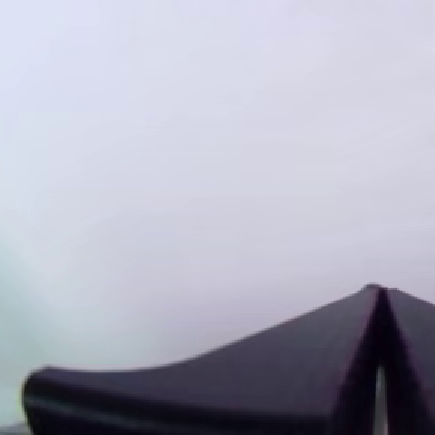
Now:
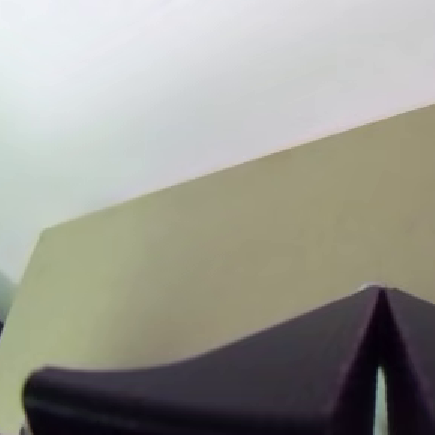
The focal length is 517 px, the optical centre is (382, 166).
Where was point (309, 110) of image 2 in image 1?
hidden
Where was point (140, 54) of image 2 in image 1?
[176, 314]
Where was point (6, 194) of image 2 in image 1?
[11, 353]
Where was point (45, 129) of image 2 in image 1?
[67, 328]
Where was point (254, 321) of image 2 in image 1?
out of view
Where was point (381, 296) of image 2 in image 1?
on the gripper
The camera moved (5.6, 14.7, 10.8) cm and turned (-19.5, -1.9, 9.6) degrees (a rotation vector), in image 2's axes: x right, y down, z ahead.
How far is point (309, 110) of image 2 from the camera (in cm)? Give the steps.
In image 1: hidden, so can't triangulate
Estimated depth ≈ 59.3 cm
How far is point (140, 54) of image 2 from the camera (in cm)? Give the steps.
In image 1: (176, 314)
Lens distortion: too large to triangulate
Estimated depth ≈ 54.7 cm
